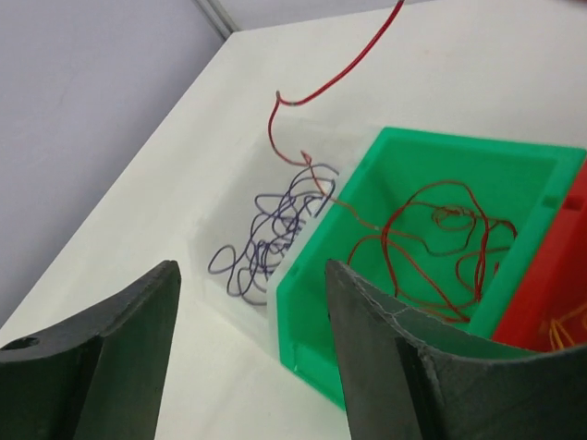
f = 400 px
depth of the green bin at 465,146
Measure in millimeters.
251mm
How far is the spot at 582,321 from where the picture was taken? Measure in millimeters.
221mm
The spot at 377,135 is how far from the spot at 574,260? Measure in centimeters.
14.2cm
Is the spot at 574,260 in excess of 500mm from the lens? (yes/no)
no
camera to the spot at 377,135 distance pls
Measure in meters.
0.293m
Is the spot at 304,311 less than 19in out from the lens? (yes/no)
yes
